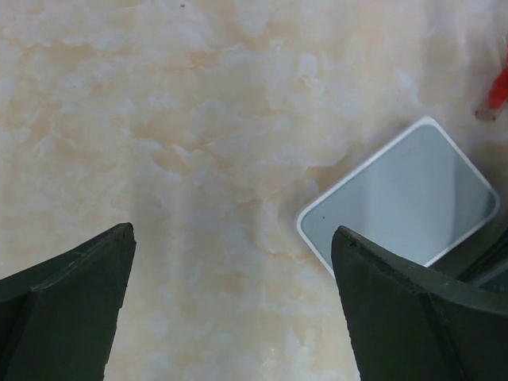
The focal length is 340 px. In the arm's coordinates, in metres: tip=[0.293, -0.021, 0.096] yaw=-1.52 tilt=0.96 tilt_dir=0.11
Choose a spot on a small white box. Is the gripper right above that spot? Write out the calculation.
Small white box: at (416, 198)
Spot straight below the gripper: (240, 230)
Error right in the picture ≈ 0.108 m
Error up in the picture ≈ 0.020 m
Picture right, in the arm's axes = (cos(yaw), sin(yaw)) = (cos(-1.52), sin(-1.52)) = (0.051, -0.999)
Picture up, in the arm's axes = (-sin(yaw), cos(yaw)) = (0.999, 0.051)
Move = error right × picture right + error up × picture up = 0.108 × (0.051, -0.999) + 0.020 × (0.999, 0.051) = (0.025, -0.107) m
Target = tip + move = (0.293, -0.021) + (0.025, -0.107) = (0.318, -0.128) m
Distance to move = √(0.025² + (-0.107)²) = 0.110 m
Lined up (within 0.02 m)? 0.110 ≥ 0.02, so no
